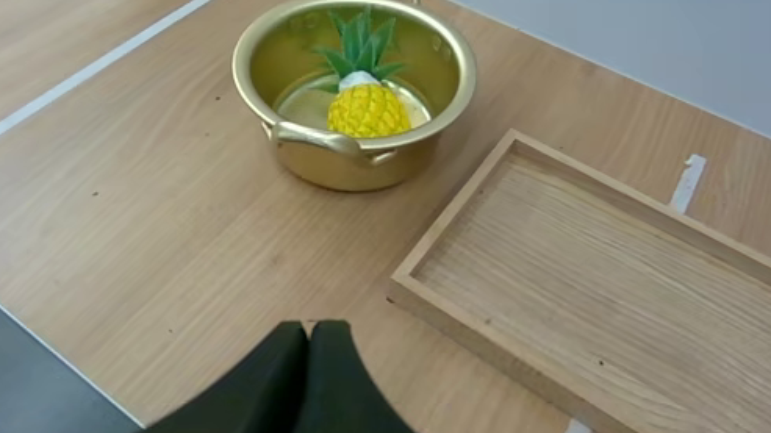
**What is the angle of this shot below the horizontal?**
approximately 53°

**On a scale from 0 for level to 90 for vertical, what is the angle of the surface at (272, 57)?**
approximately 80°

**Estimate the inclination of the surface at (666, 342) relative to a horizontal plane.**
approximately 1°

